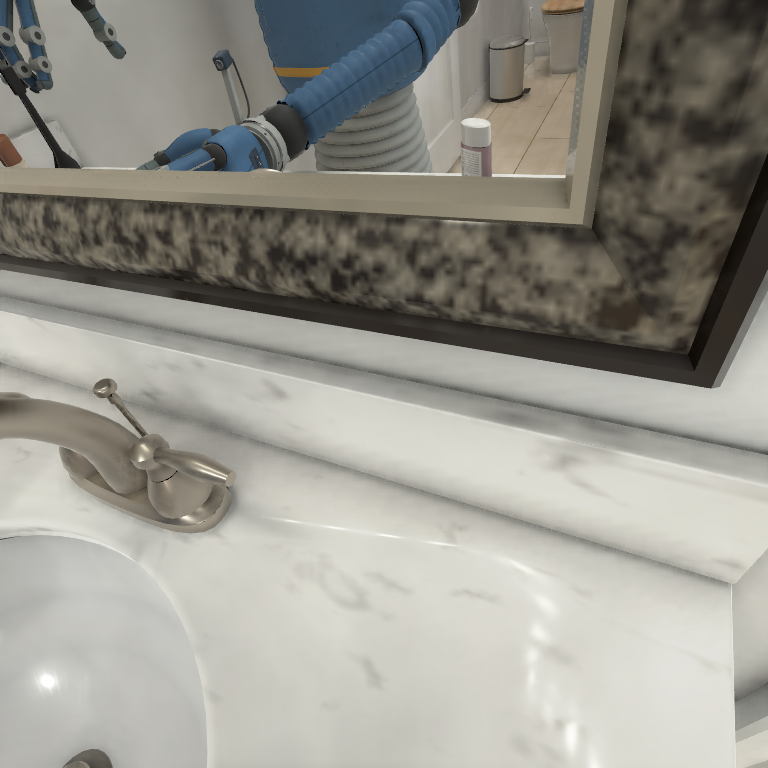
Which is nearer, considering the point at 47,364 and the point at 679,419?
the point at 679,419

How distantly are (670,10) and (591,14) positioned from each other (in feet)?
0.066

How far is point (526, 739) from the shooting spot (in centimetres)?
24.4

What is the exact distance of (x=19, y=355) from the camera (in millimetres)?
523

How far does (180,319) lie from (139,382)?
10.9 cm

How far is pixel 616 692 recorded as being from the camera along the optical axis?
0.826 feet

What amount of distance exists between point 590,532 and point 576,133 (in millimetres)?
241

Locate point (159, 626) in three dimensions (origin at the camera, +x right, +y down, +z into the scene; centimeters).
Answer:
(-20.6, 22.2, 43.3)

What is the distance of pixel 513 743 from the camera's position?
24.4 centimetres

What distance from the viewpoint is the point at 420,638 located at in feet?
0.937

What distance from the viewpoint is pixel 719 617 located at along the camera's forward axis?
0.879 ft

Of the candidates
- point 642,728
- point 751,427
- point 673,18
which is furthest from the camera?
point 642,728

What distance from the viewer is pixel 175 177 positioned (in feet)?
0.801

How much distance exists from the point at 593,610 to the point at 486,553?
0.227 feet

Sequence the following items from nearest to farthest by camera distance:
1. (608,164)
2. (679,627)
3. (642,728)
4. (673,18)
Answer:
1. (673,18)
2. (608,164)
3. (642,728)
4. (679,627)

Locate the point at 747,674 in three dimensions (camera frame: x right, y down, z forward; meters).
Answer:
(0.300, 0.240, 0.390)

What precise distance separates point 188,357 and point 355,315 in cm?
19.1

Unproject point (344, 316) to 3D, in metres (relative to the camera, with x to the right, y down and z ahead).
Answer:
(-0.019, -0.033, 0.228)

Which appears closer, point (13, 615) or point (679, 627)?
point (679, 627)

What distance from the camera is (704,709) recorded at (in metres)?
0.241

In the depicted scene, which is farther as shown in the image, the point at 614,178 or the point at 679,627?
the point at 679,627

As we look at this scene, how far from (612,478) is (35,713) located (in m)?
0.543

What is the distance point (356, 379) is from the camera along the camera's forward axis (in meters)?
0.306
